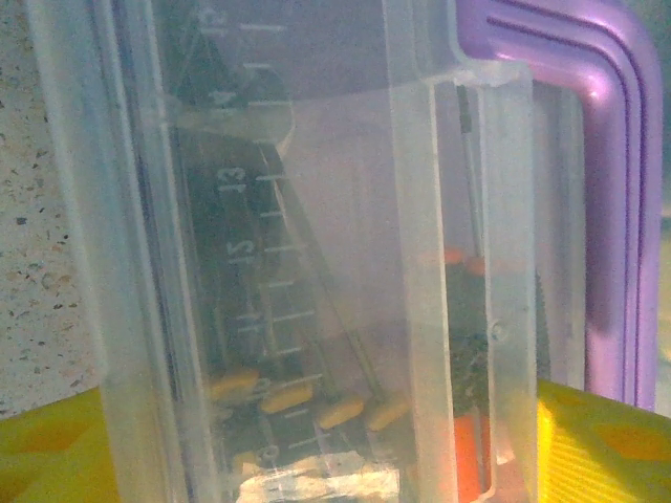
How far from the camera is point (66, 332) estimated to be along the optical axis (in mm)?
154

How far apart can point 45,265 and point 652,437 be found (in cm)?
18.1

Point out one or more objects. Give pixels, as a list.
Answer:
- purple handle (613, 210)

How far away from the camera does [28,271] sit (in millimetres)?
146

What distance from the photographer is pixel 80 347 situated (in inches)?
6.15

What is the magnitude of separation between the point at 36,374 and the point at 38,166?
0.251 feet

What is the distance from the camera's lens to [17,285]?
0.474 ft

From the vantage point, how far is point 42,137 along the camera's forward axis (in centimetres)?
14.6

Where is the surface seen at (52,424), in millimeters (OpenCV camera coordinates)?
(-50, 31, 71)

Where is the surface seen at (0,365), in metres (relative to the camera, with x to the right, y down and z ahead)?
(-0.119, 0.041, 0.144)

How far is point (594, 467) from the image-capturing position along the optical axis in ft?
0.210

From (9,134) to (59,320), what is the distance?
6.8 cm

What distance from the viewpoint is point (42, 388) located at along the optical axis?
150 millimetres

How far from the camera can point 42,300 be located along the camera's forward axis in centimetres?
14.9
